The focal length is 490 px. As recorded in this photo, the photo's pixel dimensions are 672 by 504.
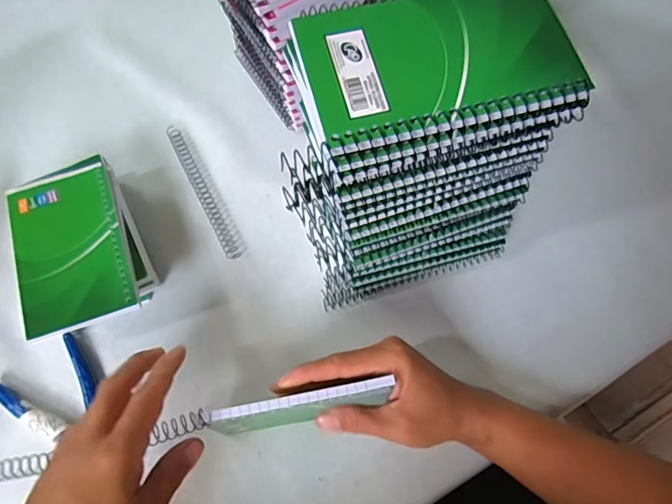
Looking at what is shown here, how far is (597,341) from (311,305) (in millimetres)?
237

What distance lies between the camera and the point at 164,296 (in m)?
0.424

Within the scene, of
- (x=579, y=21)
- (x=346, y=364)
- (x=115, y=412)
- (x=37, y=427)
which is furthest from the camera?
(x=579, y=21)

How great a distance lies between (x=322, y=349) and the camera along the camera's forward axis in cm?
39.9

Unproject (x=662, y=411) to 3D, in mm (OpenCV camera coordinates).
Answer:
(650, 318, 947)

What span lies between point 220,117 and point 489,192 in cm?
29.2

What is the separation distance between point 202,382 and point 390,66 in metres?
0.283

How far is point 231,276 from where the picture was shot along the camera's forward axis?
430mm

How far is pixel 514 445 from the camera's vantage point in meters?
0.322

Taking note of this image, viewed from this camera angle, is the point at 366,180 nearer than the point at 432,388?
Yes

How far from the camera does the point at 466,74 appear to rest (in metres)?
0.238

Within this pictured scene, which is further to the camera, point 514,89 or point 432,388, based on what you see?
point 432,388

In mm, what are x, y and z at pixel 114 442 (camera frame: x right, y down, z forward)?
(-118, 102, 258)

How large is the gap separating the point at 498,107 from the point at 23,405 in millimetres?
397

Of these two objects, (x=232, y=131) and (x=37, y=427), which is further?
(x=232, y=131)

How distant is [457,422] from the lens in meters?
0.322

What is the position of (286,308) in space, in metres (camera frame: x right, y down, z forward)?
(-0.042, 0.049, 0.415)

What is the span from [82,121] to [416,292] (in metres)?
0.380

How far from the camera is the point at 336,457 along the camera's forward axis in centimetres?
35.8

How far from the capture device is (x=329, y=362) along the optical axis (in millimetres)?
317

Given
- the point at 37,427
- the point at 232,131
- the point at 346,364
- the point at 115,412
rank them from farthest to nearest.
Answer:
1. the point at 232,131
2. the point at 37,427
3. the point at 346,364
4. the point at 115,412

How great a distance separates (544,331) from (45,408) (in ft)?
1.325

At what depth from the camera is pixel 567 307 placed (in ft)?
1.337
